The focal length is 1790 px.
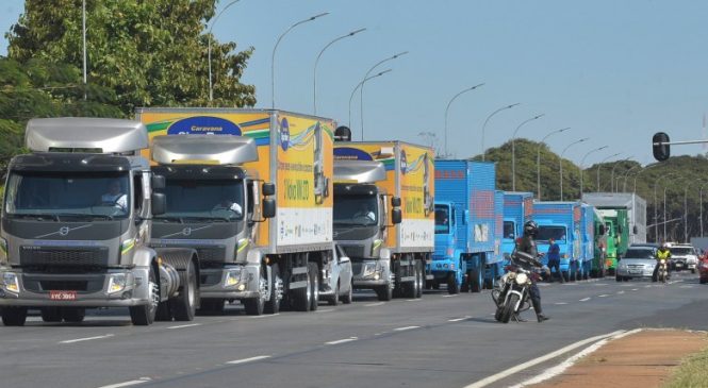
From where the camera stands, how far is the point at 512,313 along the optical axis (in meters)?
28.8

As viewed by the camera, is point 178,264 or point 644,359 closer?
point 644,359

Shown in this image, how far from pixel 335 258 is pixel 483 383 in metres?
20.8

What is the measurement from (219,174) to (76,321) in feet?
11.1

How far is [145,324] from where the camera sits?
27.4 meters

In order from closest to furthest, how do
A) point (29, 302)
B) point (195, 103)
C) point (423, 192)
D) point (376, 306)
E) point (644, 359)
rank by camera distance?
point (644, 359), point (29, 302), point (376, 306), point (423, 192), point (195, 103)

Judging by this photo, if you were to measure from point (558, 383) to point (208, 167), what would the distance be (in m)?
14.2

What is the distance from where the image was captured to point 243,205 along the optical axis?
98.5 feet

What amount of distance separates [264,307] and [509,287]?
6.33m

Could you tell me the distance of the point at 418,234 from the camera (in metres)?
45.3

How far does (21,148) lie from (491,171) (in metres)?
16.9

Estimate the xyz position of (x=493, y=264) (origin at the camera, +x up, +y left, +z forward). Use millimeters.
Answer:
(-2174, -4314, 55438)

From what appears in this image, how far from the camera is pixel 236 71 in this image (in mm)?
75688

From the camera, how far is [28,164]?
85.4 ft

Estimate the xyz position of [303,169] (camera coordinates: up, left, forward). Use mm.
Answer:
(466, 952, 34094)

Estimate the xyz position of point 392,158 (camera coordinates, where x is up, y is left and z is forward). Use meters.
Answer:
(0.84, -0.92, 42.91)

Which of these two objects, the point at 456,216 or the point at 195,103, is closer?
the point at 456,216

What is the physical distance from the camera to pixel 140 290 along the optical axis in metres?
26.6

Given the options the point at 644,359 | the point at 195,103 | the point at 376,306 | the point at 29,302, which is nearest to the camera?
the point at 644,359

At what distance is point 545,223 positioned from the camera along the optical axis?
240 ft

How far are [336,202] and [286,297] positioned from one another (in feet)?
19.5

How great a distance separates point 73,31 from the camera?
64438mm

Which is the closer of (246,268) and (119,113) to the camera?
(246,268)
